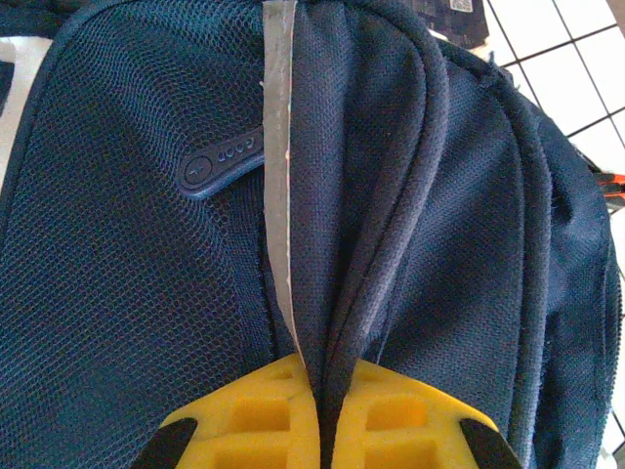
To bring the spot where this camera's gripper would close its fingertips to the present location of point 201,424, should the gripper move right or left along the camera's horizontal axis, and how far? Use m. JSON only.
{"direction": "left", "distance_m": 0.019}

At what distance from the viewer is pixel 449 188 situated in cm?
10.4

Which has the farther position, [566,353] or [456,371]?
[566,353]

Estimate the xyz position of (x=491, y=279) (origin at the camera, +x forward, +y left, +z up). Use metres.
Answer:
(0.098, -0.046, -0.011)

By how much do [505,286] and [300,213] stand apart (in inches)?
2.28

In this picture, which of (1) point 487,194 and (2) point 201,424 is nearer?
(2) point 201,424

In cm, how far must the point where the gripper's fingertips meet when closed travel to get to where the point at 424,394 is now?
3.0

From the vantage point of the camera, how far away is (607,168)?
444 mm

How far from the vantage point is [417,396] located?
72 mm

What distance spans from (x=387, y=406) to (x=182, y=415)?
3.7 centimetres

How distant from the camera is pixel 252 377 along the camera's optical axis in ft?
0.259

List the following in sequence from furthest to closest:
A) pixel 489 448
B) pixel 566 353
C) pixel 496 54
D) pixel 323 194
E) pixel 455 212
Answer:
pixel 496 54 > pixel 566 353 > pixel 455 212 > pixel 323 194 > pixel 489 448

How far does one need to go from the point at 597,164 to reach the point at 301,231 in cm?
49.8

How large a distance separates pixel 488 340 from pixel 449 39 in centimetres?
38.8

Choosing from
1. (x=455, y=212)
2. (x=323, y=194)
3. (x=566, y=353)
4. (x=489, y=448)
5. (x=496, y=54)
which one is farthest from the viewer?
(x=496, y=54)

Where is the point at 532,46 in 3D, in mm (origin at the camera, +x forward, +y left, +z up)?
(437, -254, 218)

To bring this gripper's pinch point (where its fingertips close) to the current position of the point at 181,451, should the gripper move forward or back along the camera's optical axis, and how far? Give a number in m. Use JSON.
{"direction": "back", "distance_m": 0.038}

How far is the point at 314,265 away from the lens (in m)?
0.077

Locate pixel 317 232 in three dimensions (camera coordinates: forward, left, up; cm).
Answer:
(7.7, -0.1, 0.1)

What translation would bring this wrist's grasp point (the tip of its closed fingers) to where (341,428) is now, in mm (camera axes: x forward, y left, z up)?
(-30, -4, 3)

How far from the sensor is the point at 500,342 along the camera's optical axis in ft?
0.313

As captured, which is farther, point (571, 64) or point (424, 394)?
point (571, 64)

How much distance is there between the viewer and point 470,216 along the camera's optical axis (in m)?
0.104

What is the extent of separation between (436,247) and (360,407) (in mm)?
51

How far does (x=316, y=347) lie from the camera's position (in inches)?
3.01

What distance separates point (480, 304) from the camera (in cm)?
9.8
